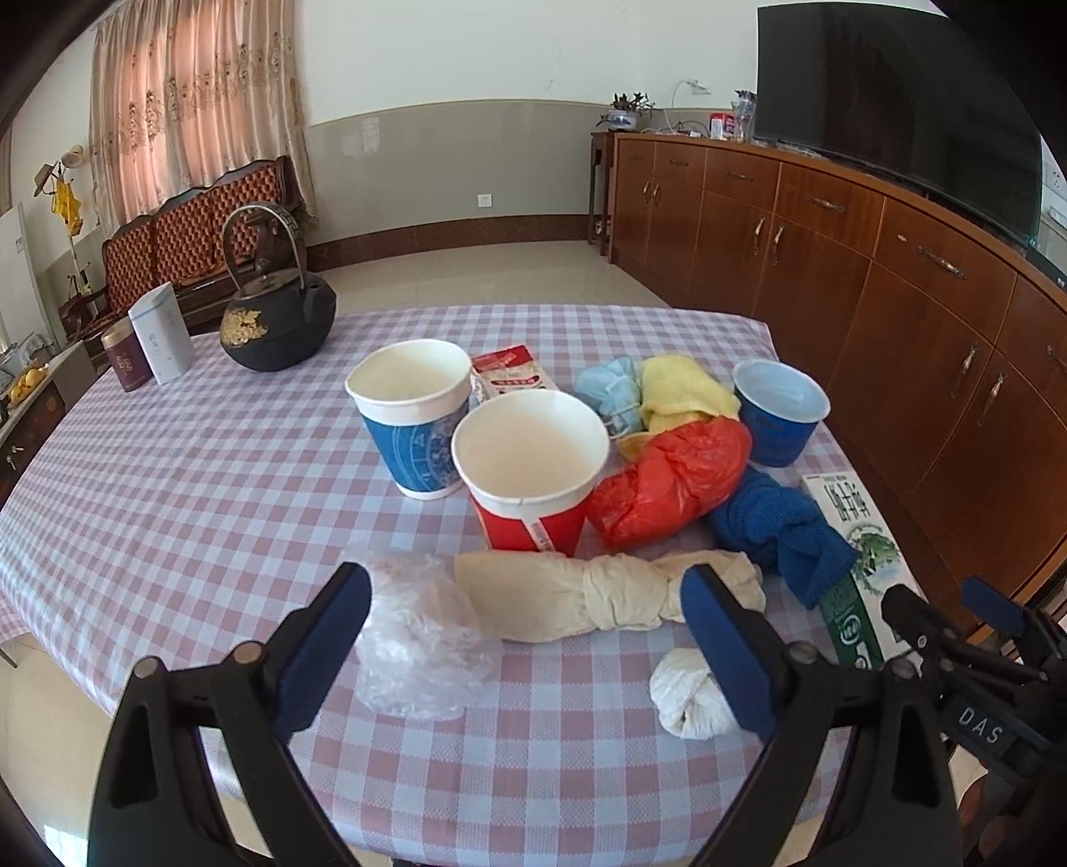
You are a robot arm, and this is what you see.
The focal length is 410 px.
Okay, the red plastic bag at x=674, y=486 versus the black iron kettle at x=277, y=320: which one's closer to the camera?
red plastic bag
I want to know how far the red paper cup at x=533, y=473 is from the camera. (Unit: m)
0.166
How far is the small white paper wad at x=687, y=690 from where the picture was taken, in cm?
14.0
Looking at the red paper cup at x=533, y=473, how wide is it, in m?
0.060
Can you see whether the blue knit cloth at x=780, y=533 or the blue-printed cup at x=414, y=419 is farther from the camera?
blue-printed cup
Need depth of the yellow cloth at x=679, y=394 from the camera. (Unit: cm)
25.3
